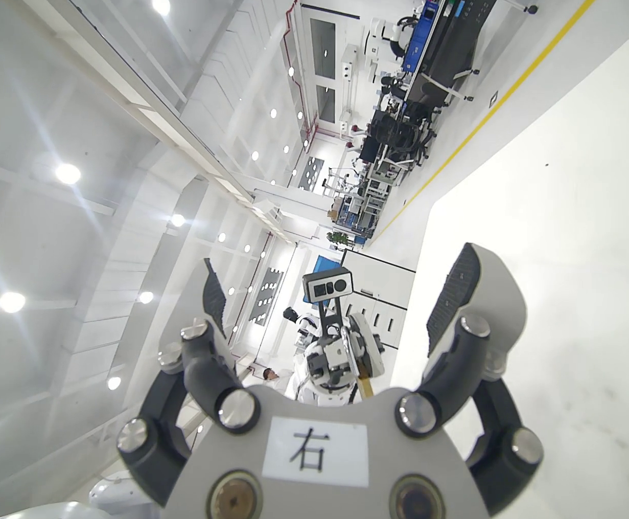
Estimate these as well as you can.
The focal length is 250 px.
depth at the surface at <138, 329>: 4.604m.
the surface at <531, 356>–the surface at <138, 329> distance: 5.748m.
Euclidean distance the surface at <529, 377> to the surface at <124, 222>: 4.542m.
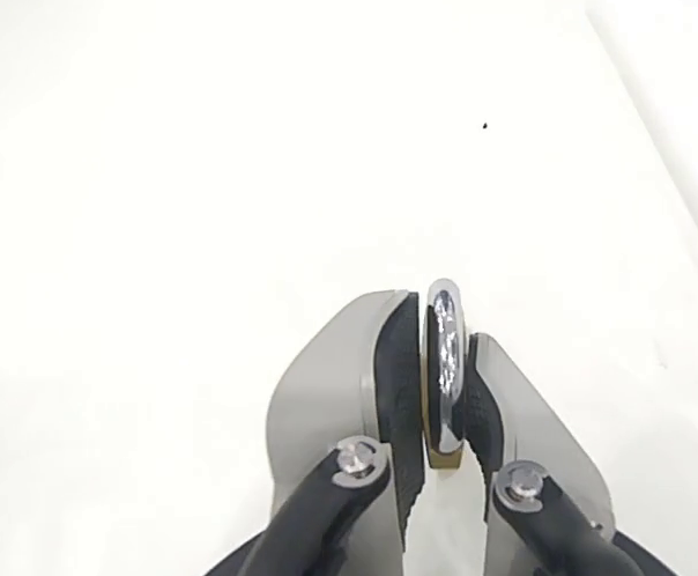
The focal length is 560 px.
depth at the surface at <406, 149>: 0.189m.
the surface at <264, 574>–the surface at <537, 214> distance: 0.138m.
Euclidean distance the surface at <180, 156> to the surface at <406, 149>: 0.077m.
